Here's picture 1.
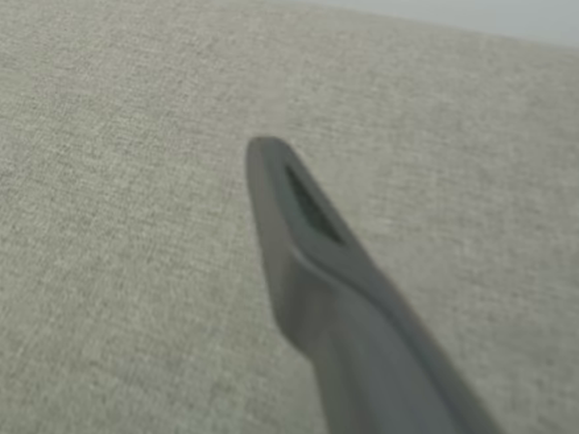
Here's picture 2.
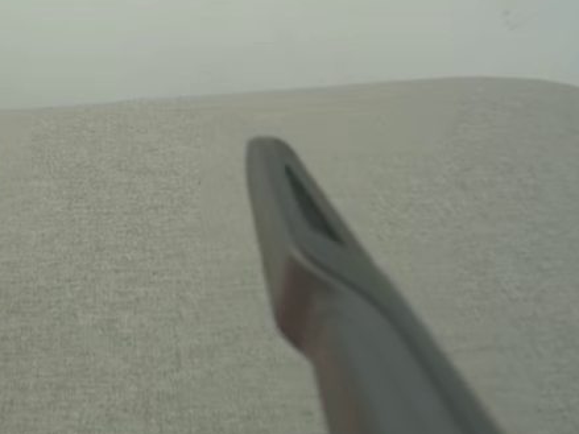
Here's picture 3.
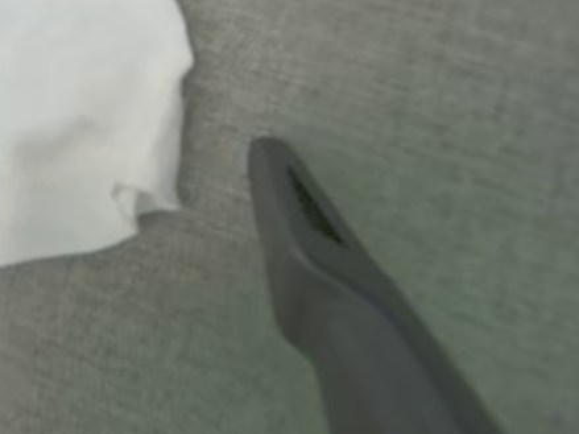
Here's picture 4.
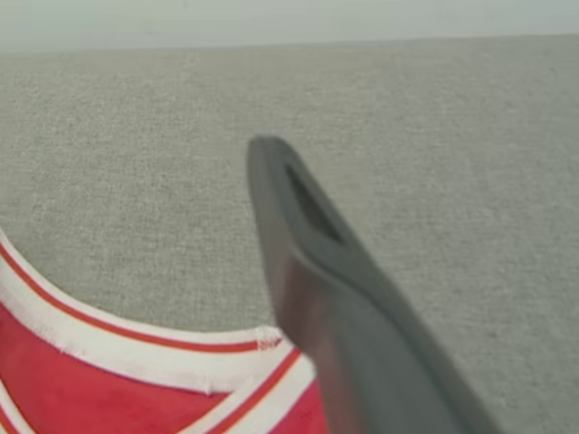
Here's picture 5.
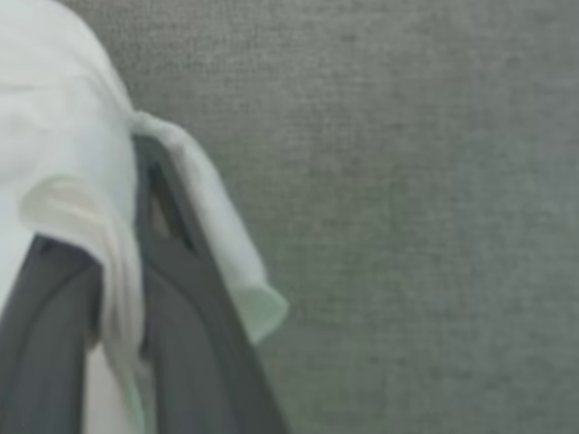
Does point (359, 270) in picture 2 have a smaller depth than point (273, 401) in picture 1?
yes
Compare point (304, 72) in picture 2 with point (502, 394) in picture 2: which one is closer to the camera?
point (502, 394) in picture 2
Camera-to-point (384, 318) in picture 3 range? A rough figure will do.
about 3 inches
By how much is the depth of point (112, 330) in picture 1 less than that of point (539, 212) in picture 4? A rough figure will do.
7 inches
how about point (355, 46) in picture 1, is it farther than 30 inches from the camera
no
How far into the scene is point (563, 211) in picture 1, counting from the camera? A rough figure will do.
about 8 inches
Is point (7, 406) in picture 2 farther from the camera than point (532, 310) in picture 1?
yes
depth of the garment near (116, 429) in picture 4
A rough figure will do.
about 9 inches
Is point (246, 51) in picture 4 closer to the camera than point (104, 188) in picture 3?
no
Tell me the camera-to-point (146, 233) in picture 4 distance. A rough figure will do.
about 12 inches
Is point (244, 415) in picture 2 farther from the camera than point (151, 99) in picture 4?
no
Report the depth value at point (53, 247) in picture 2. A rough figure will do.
about 12 inches
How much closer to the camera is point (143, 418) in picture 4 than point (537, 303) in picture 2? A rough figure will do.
3 inches
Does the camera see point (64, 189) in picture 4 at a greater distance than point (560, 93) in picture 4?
no
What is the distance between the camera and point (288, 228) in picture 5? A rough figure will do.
about 6 inches
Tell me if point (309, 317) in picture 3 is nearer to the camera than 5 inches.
yes
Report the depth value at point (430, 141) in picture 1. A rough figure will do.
about 9 inches
